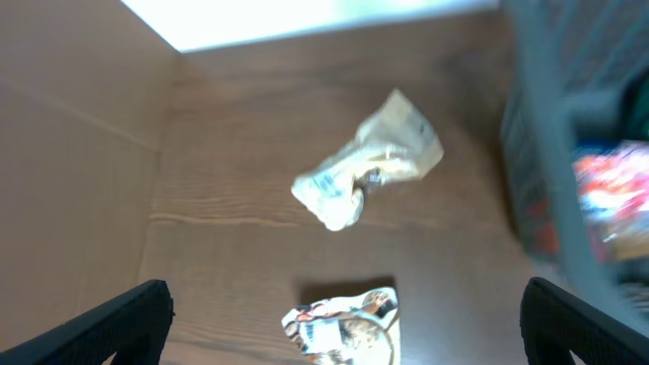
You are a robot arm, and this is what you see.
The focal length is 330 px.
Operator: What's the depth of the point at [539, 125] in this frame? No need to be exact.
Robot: 8 in
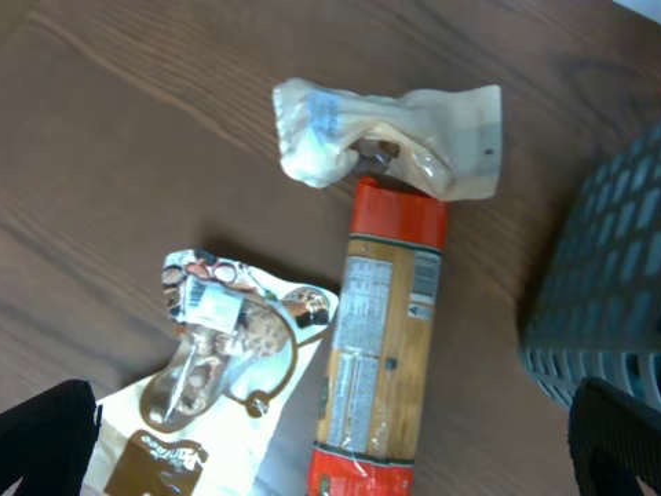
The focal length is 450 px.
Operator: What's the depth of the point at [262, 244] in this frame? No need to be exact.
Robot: 17 in
